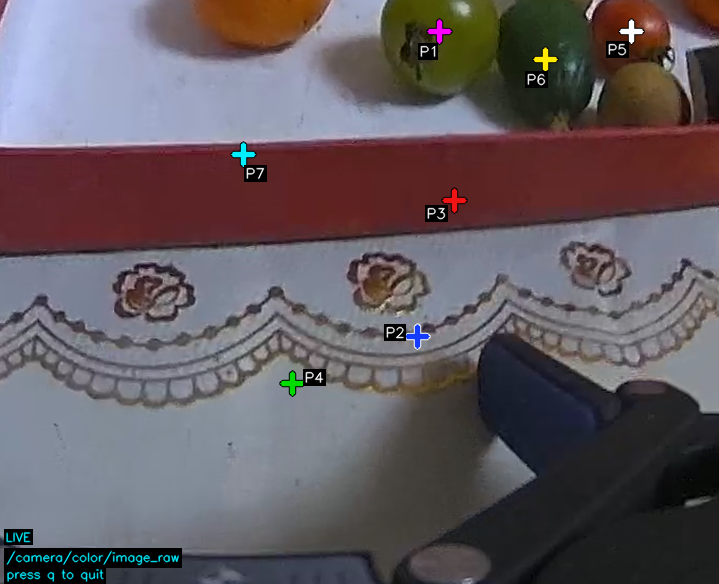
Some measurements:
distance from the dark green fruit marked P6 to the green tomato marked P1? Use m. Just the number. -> 0.031
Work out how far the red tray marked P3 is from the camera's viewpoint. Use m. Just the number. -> 0.178
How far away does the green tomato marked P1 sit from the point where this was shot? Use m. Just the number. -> 0.200
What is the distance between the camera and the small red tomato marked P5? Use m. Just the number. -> 0.225
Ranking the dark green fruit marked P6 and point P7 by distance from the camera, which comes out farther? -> dark green fruit marked P6
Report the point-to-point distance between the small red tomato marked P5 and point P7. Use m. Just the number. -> 0.138
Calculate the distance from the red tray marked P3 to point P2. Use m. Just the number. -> 0.032
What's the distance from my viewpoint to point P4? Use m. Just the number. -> 0.160
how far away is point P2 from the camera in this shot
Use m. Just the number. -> 0.171
